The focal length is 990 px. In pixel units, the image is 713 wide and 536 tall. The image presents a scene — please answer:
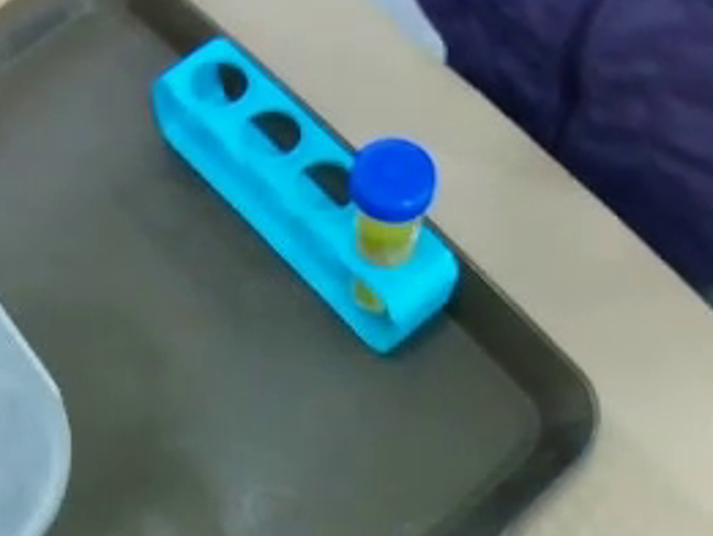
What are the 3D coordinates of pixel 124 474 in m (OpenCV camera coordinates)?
(-0.108, 0.095, 0.447)

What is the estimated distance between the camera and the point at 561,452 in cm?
45.1

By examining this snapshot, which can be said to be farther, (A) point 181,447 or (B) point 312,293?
(B) point 312,293

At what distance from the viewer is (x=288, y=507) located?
44.6cm

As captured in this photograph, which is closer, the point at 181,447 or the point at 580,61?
the point at 181,447

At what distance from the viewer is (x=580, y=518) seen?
45.6 cm

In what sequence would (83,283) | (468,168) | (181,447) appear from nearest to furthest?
(181,447)
(83,283)
(468,168)

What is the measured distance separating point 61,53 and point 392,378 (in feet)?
0.872

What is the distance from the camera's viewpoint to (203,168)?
50.3 cm

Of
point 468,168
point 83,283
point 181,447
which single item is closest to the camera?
point 181,447

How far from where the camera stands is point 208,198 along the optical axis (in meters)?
0.510

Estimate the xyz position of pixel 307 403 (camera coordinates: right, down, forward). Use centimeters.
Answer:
(-2.3, 6.4, 46.7)

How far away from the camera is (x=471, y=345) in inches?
19.05

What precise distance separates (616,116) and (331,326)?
206 mm

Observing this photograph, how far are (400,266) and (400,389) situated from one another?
0.226 ft

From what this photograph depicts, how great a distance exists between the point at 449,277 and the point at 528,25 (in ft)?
0.631

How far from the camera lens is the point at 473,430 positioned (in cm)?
46.7

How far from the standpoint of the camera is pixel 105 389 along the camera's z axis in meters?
0.464

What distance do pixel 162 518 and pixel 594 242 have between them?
0.863 ft

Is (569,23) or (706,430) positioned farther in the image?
(569,23)

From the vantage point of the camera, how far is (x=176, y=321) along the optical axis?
480 mm

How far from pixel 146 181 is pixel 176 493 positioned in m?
0.166

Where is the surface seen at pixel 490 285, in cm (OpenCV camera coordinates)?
(6.3, 0.8, 46.4)
